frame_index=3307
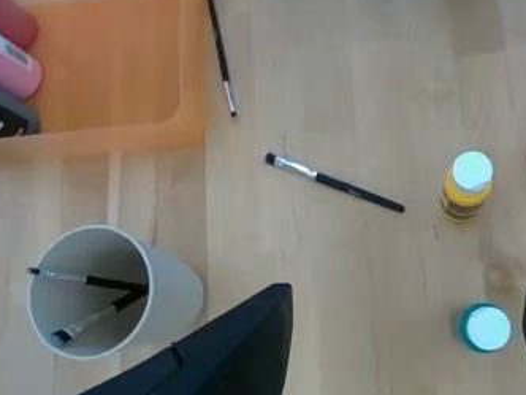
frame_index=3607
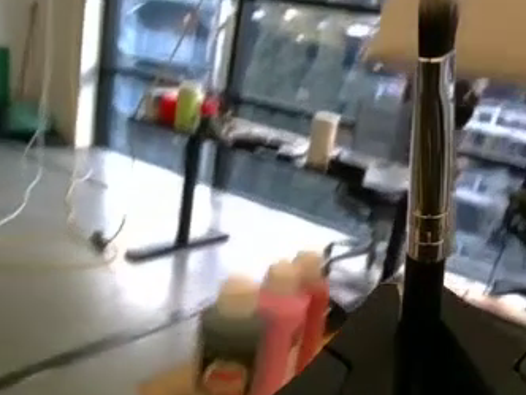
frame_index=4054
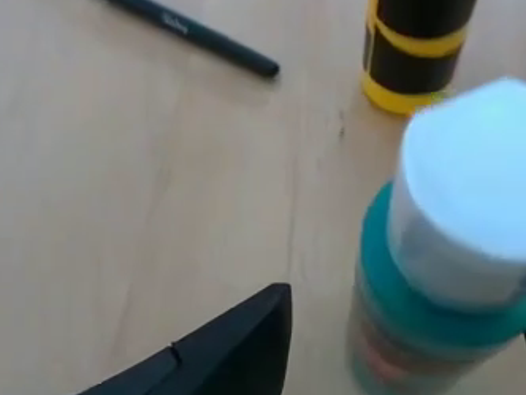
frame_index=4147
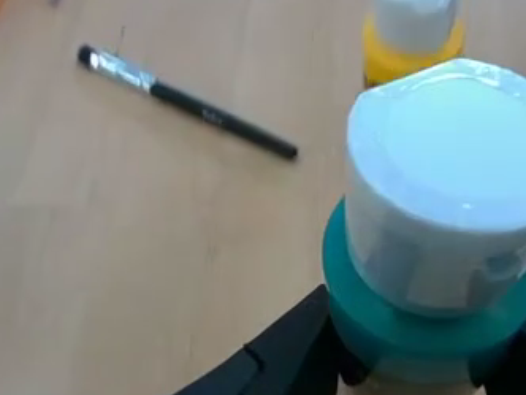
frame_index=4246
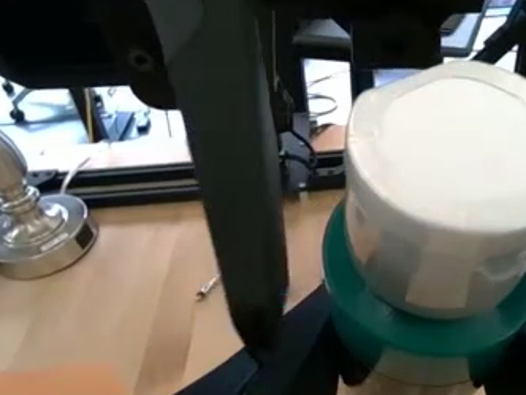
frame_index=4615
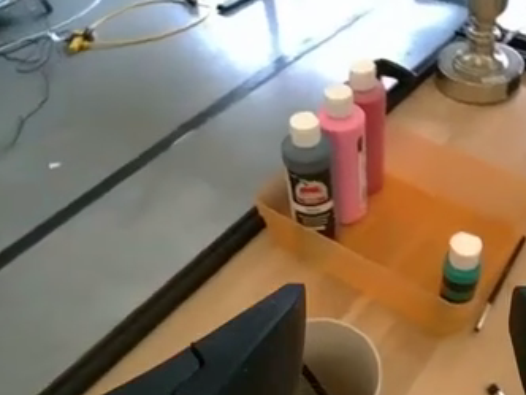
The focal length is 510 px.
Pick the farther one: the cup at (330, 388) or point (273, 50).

Point (273, 50)

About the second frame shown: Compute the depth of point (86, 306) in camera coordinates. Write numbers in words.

Ninety-five inches

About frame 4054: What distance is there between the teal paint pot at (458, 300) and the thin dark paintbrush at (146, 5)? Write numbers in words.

Seven inches

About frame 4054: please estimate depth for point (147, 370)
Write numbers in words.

Three inches

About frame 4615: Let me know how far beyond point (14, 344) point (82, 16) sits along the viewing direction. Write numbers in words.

Sixty inches

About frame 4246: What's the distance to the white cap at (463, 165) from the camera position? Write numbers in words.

Two inches

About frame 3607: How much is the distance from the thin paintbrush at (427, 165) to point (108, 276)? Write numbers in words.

One hundred nine inches

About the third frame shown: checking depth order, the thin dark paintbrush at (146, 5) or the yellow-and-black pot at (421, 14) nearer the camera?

The yellow-and-black pot

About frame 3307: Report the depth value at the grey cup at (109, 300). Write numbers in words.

Sixteen inches

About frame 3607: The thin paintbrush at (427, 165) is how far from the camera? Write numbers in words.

Three inches

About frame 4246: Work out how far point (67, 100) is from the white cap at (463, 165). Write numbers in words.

One hundred twenty-eight inches

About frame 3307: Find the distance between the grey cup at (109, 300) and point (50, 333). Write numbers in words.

Two inches

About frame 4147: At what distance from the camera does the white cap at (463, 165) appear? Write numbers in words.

Two inches

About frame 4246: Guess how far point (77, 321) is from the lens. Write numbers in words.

Twenty-five inches

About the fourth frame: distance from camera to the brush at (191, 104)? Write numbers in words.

Ten inches

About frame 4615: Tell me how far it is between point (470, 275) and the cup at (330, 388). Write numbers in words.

Six inches

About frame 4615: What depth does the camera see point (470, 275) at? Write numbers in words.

Seventeen inches

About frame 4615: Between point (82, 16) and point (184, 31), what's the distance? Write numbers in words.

Twenty-six inches

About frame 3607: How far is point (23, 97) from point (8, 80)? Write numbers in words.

Seven inches

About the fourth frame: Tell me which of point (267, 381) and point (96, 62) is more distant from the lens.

Point (96, 62)

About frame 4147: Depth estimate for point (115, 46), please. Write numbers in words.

Twelve inches

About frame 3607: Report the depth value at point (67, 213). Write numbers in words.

One hundred thirty-eight inches

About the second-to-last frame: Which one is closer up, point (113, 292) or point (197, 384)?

Point (197, 384)

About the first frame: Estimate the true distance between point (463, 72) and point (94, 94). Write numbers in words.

Fourteen inches

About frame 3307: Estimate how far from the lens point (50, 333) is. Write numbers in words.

Fourteen inches

